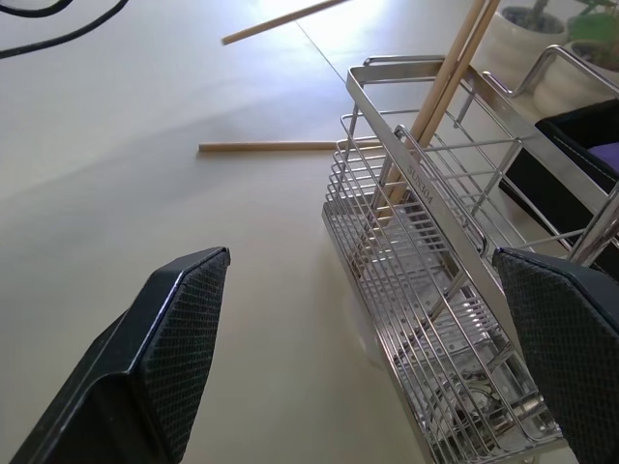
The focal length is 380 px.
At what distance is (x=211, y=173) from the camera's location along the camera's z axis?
1.174ft

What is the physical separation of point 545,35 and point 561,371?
21.65 inches

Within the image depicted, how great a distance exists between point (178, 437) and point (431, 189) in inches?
5.21

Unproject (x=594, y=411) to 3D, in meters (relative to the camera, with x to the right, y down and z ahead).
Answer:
(0.050, 0.031, 0.065)

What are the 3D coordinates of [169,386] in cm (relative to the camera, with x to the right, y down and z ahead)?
(-2.3, 2.6, 6.4)

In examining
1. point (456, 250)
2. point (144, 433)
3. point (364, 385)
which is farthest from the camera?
point (364, 385)

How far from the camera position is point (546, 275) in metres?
0.078

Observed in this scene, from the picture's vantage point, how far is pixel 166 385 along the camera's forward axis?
0.206ft

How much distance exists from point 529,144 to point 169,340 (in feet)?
0.708

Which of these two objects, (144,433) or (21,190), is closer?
(144,433)

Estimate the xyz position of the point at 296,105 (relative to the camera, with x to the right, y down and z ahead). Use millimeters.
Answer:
(-10, -148, 444)

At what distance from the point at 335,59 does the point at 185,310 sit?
52.6cm

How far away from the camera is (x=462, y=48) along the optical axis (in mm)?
237

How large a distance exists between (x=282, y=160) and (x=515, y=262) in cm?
31.0

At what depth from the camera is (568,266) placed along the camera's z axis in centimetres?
7.7

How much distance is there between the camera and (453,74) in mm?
240

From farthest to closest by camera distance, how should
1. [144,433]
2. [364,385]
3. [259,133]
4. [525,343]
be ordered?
[259,133], [364,385], [525,343], [144,433]

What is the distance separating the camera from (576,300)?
0.068m

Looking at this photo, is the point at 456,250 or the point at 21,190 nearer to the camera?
the point at 456,250

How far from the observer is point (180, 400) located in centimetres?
6.8

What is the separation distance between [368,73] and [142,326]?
0.206 metres

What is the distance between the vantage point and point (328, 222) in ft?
1.067

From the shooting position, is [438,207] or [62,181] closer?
[438,207]
